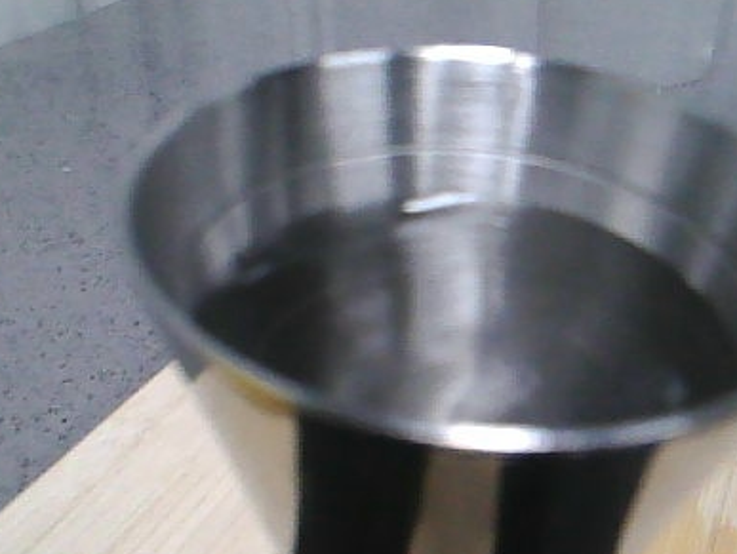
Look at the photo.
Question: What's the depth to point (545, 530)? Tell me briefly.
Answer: Measured from the camera, point (545, 530) is 0.062 m away.

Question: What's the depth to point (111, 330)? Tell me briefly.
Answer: Measured from the camera, point (111, 330) is 0.364 m away.

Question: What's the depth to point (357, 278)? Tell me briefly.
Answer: Measured from the camera, point (357, 278) is 0.113 m away.

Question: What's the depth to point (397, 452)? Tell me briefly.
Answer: Measured from the camera, point (397, 452) is 0.056 m away.

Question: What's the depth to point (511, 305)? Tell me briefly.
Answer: Measured from the camera, point (511, 305) is 0.114 m away.

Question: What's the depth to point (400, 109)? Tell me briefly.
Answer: Measured from the camera, point (400, 109) is 0.109 m away.

